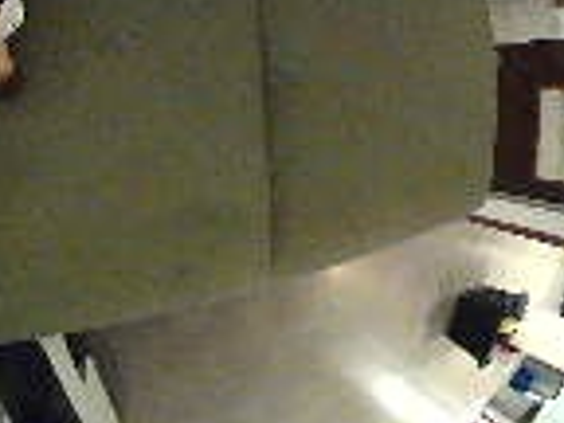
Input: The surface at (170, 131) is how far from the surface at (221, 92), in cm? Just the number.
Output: 6.2
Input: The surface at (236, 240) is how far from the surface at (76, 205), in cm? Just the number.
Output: 16.3
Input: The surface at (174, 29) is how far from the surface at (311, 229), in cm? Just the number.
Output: 26.2
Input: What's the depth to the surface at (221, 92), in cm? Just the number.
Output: 26.1
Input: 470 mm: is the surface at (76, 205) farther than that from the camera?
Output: no
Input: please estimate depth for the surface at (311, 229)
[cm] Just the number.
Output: 35.4
